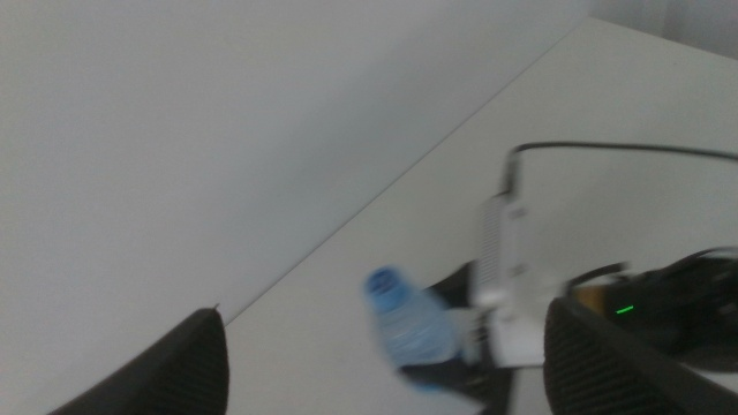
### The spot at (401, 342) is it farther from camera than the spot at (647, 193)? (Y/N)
N

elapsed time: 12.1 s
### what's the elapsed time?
12.1 s

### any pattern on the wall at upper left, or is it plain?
It looks plain, with no visible pattern.

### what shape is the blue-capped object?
roughly cylindrical

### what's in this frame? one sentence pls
A tilted, blurry view of a pale surface and wall, with a blue-capped bottle held by a black and white gripper-like device with dark cables, and dark fingers at the bottom edge.

